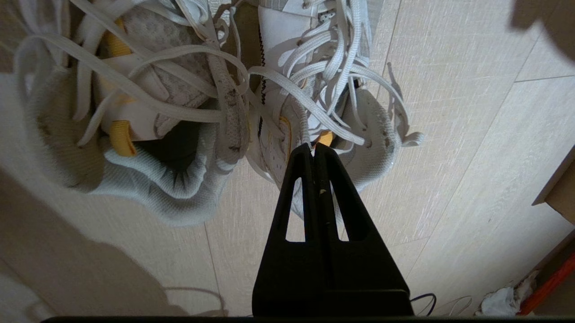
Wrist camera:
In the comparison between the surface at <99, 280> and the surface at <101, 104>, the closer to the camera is the surface at <101, 104>.
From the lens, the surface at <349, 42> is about 160 mm away.
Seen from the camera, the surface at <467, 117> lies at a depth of 367 mm.
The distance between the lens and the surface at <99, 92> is 138 mm.
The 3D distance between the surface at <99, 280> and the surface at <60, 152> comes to 297 mm.
